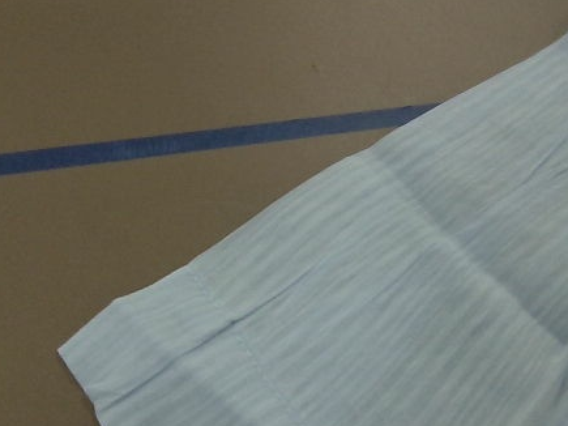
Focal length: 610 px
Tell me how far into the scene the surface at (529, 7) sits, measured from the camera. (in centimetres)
About 31.3 cm.

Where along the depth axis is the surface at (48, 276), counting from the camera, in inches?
About 7.6 in.

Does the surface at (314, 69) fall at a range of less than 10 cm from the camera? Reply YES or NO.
NO.

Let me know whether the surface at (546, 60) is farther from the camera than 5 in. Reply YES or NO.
YES.

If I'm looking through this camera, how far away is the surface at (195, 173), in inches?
About 8.8 in.

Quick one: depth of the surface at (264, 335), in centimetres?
About 19.0 cm.

